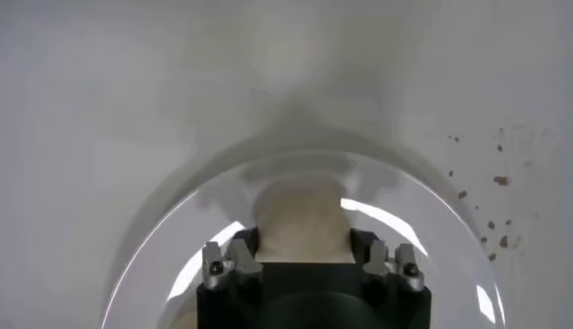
Input: Estimate the extra distance from the camera to pixel (394, 97) compared with the plate located at (180, 234).
Output: 32 millimeters.
Input: How far away from the viewer does pixel (131, 287) sit?
Output: 210 millimeters.
Input: please estimate depth for pixel (469, 105)
Output: 255 millimeters.
Input: Depth reading at pixel (314, 302)?
Output: 130 millimeters.
